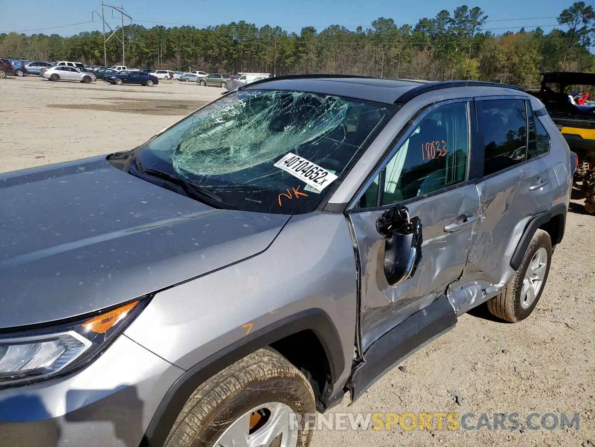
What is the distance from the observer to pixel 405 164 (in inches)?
94.2

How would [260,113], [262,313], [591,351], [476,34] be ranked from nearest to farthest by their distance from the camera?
1. [262,313]
2. [260,113]
3. [591,351]
4. [476,34]

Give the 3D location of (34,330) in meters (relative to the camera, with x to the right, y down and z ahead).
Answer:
(-0.79, 0.32, 1.37)

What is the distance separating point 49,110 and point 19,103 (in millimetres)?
2838

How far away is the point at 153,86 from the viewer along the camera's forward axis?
139 feet

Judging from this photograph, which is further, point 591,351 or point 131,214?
point 591,351

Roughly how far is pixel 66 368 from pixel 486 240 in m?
2.46

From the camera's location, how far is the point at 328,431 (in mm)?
2557

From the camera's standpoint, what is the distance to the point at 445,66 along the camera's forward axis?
62.7m

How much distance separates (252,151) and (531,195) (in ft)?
6.85

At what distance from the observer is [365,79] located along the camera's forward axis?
2965 millimetres

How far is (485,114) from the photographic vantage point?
2951 mm

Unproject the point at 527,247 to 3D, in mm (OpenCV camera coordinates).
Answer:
(1693, 176, 3336)

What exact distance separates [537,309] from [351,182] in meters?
2.83

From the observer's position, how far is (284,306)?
67.2 inches

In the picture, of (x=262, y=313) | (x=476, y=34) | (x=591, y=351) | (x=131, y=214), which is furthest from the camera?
(x=476, y=34)

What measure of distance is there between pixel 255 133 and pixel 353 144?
2.24ft

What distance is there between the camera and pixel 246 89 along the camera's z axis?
10.6ft

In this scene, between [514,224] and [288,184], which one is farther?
[514,224]

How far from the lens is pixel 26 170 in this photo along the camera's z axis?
9.18 feet

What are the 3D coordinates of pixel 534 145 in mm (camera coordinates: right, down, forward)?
(1813, -593, 3471)

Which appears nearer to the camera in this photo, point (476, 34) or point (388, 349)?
point (388, 349)

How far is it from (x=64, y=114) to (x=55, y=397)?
1687 centimetres
